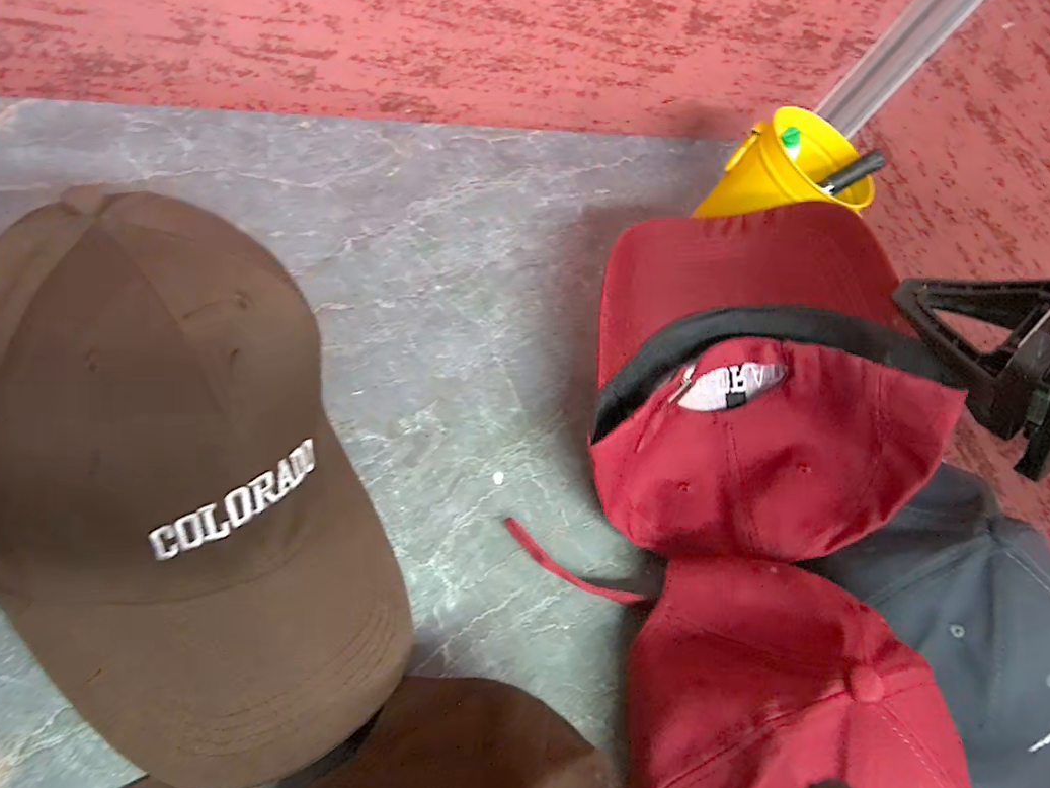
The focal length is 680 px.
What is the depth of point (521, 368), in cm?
46.7
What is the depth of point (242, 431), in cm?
26.4
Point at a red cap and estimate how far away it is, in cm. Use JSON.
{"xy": [788, 473], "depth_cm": 42.6}
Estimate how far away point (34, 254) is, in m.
0.250
